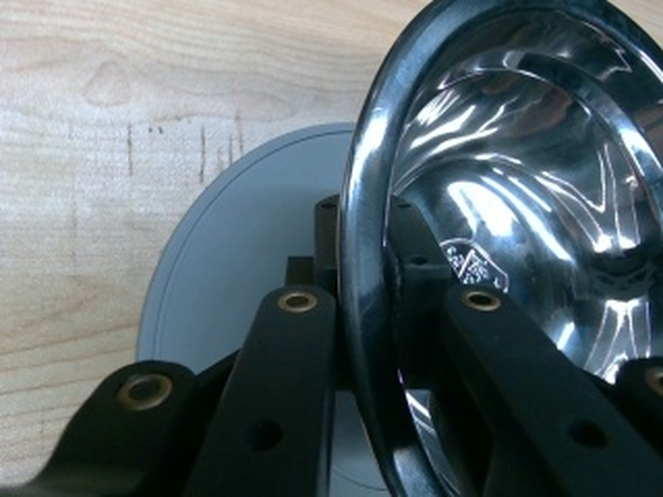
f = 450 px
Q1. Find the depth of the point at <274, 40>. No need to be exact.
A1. 161 millimeters.

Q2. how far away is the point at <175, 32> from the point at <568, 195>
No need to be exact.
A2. 144 millimeters.

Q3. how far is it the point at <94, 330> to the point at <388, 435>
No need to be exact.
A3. 87 millimeters.

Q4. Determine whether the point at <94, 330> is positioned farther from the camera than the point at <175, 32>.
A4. No.

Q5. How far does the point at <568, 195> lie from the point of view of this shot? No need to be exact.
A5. 156 millimeters.

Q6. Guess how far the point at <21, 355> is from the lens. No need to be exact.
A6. 113 millimeters.

